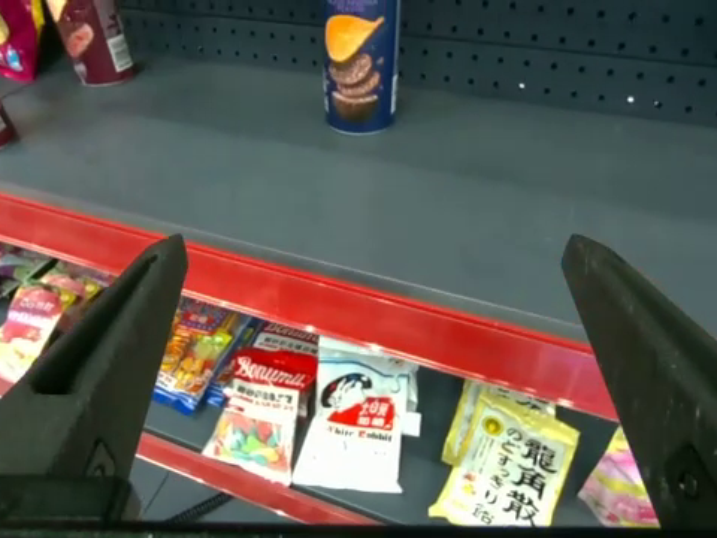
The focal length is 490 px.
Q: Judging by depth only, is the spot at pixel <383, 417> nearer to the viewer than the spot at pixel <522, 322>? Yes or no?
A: No
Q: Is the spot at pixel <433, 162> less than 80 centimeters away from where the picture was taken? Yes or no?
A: Yes
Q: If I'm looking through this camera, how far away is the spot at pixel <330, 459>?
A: Approximately 63.1 centimeters
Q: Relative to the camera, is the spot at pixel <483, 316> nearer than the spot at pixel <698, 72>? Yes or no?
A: Yes
